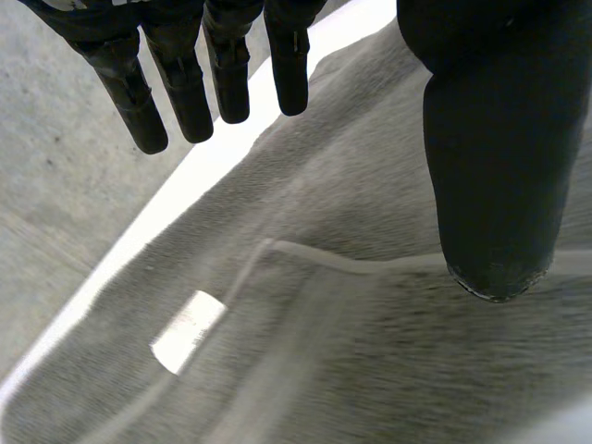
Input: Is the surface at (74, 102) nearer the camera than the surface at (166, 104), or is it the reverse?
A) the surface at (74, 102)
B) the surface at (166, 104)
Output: A
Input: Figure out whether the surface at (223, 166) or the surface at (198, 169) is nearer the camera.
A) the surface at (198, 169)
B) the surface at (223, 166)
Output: B
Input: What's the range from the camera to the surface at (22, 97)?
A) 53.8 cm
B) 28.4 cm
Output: A
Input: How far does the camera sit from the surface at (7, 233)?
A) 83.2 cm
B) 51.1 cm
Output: B
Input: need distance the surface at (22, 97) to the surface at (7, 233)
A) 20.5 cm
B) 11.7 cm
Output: A
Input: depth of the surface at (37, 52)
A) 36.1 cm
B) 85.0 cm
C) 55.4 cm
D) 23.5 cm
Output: C
